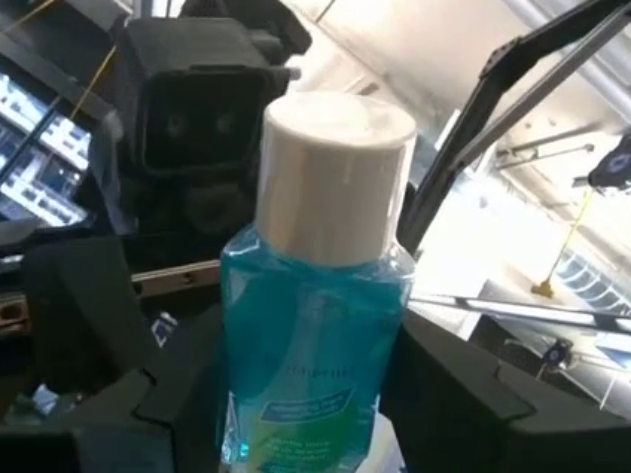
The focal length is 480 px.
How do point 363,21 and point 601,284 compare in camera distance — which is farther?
point 601,284

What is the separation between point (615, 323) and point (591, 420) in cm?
322.5

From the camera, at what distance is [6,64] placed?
4006mm

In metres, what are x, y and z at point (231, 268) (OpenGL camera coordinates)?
(-0.015, -0.005, -0.081)

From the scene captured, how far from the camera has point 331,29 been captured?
3.094 meters

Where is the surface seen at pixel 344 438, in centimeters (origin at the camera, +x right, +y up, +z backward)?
(0.6, -4.1, -9.8)

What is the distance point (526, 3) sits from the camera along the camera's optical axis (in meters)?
1.855

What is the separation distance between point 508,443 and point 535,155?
3.547m

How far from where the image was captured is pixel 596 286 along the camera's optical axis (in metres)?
3.578

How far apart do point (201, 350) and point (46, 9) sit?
17.091 feet

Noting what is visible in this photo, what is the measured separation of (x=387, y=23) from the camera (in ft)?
9.155

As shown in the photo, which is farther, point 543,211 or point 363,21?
point 543,211

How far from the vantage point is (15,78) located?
4.026 m

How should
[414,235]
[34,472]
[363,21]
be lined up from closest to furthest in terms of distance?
[34,472]
[414,235]
[363,21]

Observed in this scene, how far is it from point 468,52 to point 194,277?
281.8 centimetres

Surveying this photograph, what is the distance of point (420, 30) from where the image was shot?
2711 millimetres

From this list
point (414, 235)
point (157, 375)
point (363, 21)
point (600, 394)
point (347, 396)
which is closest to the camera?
point (157, 375)

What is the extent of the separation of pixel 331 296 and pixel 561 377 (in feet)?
20.479

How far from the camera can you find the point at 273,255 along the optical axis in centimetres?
7.7

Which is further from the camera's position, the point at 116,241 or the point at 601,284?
the point at 601,284

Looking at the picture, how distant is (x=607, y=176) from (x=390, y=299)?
10.051ft

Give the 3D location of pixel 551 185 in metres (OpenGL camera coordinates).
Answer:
(1.571, 0.347, -3.417)

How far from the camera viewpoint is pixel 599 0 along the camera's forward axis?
0.690 metres
